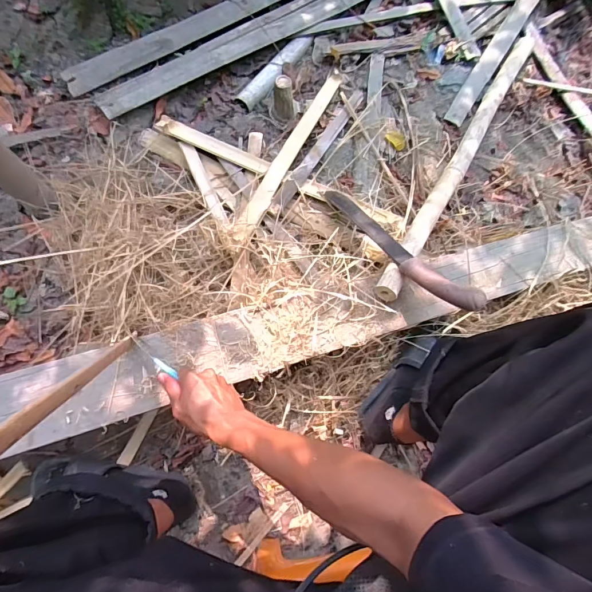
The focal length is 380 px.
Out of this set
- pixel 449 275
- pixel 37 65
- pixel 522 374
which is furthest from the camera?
pixel 37 65

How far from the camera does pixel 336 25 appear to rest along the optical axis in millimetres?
1000

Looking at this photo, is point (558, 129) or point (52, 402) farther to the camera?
point (558, 129)

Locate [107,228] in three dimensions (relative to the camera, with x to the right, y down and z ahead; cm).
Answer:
(-34.1, -12.2, 68.5)

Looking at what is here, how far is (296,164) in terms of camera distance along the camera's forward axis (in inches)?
32.40

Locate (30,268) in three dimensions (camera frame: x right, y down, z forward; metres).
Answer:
(-0.541, -0.057, 0.771)

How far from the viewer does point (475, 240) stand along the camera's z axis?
802 mm

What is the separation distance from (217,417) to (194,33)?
93.4 centimetres

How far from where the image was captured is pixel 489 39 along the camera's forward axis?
3.286 feet

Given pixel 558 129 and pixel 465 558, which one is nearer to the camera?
pixel 465 558

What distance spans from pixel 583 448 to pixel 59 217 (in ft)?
2.81

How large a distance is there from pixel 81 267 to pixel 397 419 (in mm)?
613

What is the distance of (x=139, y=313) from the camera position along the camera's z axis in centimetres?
66.6

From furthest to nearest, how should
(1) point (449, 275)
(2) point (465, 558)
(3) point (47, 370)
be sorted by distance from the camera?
(1) point (449, 275), (3) point (47, 370), (2) point (465, 558)

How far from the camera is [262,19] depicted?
95.5 cm

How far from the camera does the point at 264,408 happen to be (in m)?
0.68

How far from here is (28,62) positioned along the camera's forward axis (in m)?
0.89

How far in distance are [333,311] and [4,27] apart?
1044 millimetres

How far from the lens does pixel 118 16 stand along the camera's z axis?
3.063 ft

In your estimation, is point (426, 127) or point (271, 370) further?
point (426, 127)

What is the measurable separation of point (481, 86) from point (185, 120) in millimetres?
732

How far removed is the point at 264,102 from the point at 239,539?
934 mm

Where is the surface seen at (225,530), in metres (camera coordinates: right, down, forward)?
(-0.125, 0.415, 0.670)
